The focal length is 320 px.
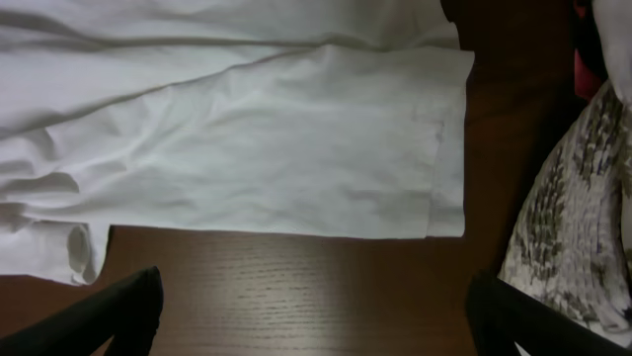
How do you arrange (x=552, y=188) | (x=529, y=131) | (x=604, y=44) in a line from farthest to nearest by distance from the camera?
1. (x=529, y=131)
2. (x=552, y=188)
3. (x=604, y=44)

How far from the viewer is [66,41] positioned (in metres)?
0.235

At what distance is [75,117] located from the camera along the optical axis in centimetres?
24.6

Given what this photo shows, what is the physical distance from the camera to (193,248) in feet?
0.841

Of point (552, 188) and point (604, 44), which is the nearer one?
point (604, 44)

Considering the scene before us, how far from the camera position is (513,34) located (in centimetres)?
22.5

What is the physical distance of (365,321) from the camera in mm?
258

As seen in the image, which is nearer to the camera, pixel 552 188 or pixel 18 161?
pixel 552 188

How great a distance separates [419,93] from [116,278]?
0.923 feet

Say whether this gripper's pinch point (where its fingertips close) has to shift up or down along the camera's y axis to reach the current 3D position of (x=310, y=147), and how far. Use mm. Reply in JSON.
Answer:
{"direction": "up", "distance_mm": 56}

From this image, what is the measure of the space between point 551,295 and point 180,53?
306 mm

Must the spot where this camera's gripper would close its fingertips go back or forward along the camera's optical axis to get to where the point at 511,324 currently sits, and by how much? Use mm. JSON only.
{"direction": "back", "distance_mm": 20}

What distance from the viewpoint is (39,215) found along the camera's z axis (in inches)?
9.72

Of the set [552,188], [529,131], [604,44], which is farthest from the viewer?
[529,131]

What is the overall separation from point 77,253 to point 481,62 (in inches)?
13.49

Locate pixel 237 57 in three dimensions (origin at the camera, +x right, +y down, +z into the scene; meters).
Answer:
(-0.055, -0.087, 0.234)

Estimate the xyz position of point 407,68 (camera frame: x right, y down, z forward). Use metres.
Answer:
(0.068, -0.077, 0.229)

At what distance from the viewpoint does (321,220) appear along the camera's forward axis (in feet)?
0.812

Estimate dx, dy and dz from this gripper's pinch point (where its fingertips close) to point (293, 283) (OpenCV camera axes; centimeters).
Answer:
(-1.5, 5.0, 16.2)

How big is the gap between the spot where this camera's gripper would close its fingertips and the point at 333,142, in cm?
15.7

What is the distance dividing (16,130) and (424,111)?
316mm

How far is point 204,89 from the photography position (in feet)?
0.776

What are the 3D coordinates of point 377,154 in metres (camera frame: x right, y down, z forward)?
(0.048, -0.016, 0.238)

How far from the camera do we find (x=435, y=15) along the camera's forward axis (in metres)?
0.225

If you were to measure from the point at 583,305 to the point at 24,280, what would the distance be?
16.51 inches

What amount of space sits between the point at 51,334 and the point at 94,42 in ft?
0.824

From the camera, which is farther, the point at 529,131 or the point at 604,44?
the point at 529,131
